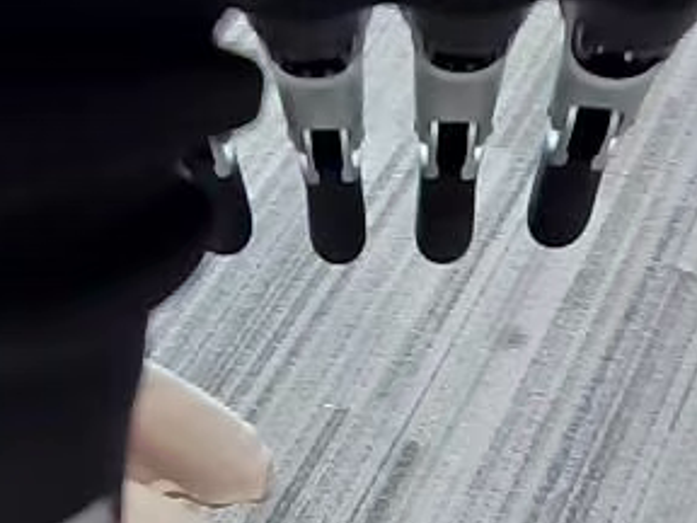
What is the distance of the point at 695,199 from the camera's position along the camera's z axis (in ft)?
2.578

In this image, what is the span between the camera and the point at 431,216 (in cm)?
21.6

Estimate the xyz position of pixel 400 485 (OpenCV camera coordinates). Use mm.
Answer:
(45, 199, 654)

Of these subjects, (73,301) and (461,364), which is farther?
(461,364)

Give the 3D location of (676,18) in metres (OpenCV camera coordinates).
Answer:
(0.045, -0.032, 0.107)

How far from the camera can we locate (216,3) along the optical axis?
71mm

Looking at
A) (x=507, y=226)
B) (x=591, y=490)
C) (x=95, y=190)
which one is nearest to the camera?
(x=95, y=190)

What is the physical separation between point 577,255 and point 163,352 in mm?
413

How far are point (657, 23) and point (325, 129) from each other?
92 mm

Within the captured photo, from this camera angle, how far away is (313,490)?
2.149 ft

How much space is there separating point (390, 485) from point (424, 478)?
0.031 m

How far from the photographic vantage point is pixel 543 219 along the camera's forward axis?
0.205m

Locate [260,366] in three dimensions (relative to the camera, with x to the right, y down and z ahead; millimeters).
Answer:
(-82, 99, 711)

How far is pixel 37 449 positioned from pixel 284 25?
10.9cm

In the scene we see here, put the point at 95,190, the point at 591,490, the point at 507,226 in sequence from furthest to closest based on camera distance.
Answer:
1. the point at 507,226
2. the point at 591,490
3. the point at 95,190

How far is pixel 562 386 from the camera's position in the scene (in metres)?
0.692

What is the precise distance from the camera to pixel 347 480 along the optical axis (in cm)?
65.8

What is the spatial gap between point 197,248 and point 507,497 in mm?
621

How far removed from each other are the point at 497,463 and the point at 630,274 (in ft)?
0.792

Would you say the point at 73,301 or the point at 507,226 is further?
the point at 507,226

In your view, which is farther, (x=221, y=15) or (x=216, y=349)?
(x=216, y=349)

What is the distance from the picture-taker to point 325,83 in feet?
0.568

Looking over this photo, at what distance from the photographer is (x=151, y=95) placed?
0.230 ft
